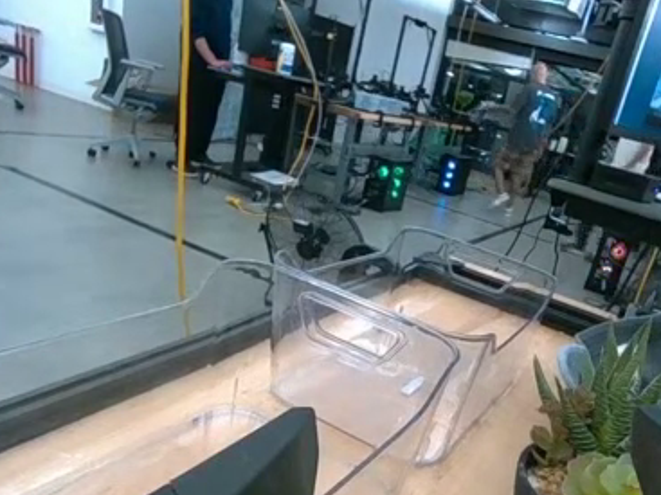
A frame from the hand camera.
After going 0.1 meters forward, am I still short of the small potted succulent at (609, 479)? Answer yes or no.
Yes

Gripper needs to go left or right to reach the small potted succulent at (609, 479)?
Right for the small potted succulent at (609, 479).

